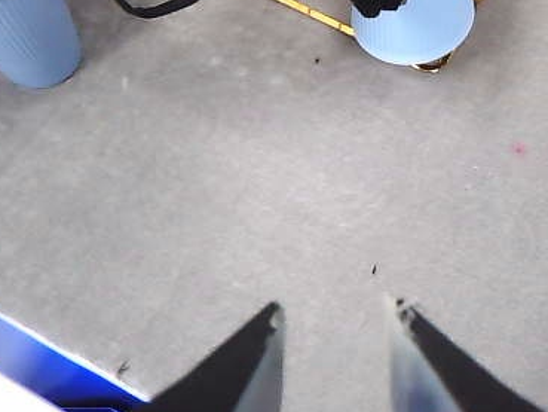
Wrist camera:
The point at (72,72) sits 0.497 m from the camera.
Measured from the camera, the point at (487,408) is 0.088 m away.
The vector from the point at (219,323) to the point at (72,72) has a length of 0.215 m.
Going straight from the point at (36,116) to the point at (487,408) covers 0.452 m.
The camera's distance to the point at (36,116) comes out to 0.487 m.
The point at (219,323) lies at roughly 0.421 m from the camera.
